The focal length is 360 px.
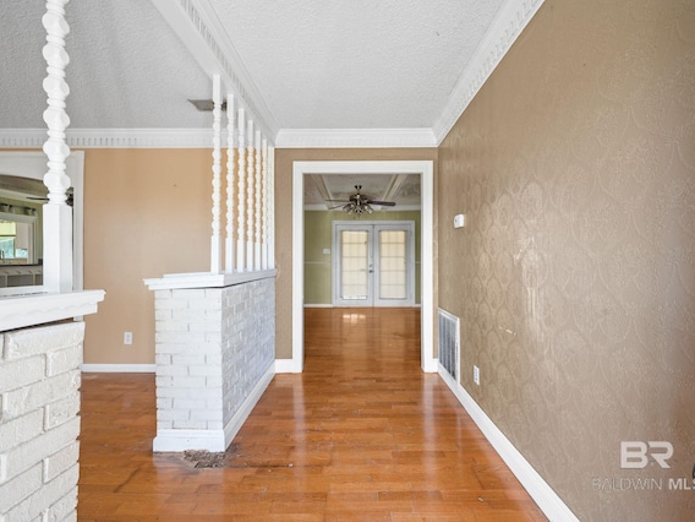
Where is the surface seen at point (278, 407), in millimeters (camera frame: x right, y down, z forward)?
(-540, 1145, 2856)

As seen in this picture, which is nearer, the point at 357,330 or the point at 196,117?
the point at 196,117

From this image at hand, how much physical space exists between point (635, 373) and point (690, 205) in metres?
0.51

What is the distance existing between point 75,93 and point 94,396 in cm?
248

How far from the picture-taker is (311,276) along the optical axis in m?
9.12

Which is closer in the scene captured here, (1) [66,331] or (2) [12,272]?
(1) [66,331]

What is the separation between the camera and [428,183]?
149 inches

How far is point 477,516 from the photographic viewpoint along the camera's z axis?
1632mm

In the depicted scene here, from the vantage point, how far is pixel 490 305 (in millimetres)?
2297

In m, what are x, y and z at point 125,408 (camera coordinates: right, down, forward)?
(-1.72, 1.14, 2.84)

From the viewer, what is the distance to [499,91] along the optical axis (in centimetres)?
209

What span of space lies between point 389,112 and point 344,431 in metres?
2.63

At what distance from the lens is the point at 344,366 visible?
3.92 meters

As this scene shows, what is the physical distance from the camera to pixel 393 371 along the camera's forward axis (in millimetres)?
3734

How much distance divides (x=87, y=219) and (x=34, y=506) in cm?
354

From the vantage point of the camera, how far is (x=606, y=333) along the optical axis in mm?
1218

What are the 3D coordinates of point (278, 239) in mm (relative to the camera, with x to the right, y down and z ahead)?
(-725, -225, 3834)

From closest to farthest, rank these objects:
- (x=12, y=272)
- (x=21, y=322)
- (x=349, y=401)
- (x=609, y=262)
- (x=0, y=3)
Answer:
(x=21, y=322) → (x=609, y=262) → (x=0, y=3) → (x=349, y=401) → (x=12, y=272)

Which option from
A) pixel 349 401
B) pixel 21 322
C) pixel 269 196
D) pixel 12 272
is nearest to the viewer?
pixel 21 322

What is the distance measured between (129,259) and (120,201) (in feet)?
1.97

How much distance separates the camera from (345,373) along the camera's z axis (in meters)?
3.71

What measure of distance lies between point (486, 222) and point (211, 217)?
8.84 feet

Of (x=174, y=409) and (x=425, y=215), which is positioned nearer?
(x=174, y=409)
